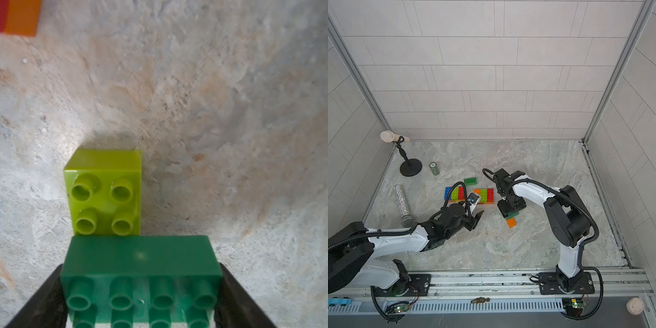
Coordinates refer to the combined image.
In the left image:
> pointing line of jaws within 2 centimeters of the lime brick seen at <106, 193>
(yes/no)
No
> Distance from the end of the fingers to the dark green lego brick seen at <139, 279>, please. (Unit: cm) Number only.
2.0
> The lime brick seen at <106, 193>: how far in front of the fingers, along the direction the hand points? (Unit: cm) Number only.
0.6
